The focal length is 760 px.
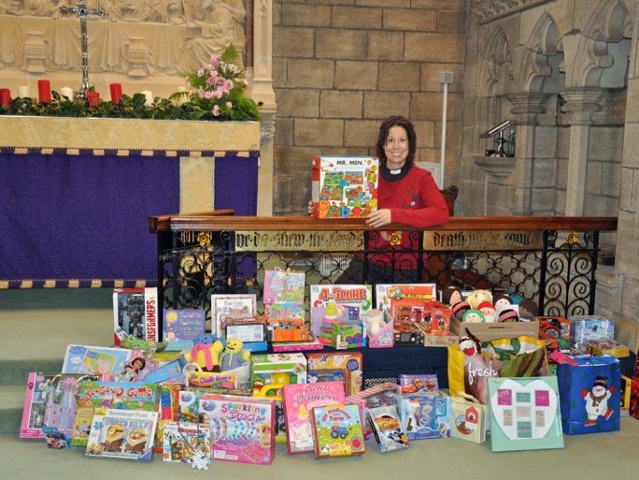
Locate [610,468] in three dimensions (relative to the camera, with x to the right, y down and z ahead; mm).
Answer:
(1406, 1101, 3655)

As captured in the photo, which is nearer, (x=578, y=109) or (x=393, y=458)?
(x=393, y=458)

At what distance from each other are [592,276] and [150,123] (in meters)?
3.18

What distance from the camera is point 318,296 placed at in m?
4.38

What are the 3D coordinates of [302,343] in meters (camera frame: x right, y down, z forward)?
(-0.10, 0.57, 4.20)

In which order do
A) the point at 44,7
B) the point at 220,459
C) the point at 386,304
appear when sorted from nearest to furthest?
the point at 220,459
the point at 386,304
the point at 44,7

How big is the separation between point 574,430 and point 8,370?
3176 millimetres

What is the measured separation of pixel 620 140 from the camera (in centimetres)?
624

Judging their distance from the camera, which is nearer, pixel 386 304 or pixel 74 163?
pixel 386 304

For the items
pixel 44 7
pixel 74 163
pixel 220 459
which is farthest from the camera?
pixel 44 7

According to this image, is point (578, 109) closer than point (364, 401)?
No

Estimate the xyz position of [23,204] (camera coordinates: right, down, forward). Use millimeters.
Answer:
(-2073, -249, 5327)

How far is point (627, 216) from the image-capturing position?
5006mm

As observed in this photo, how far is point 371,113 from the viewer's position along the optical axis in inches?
320

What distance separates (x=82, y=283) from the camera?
5426 millimetres

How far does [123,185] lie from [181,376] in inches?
76.0

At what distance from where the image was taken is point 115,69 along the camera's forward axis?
7185mm

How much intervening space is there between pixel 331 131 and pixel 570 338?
162 inches

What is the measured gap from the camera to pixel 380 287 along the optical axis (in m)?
4.49

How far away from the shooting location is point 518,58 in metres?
7.17

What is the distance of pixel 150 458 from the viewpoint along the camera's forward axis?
3676mm

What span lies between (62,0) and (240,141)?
2721 mm

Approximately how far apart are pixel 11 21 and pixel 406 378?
201 inches
